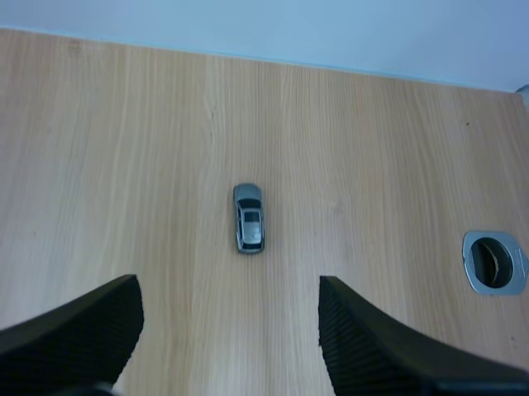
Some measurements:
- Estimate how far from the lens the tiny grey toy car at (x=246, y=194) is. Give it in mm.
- 300mm
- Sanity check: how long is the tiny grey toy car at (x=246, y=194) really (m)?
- 0.066m
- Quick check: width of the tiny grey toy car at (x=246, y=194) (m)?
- 0.024m
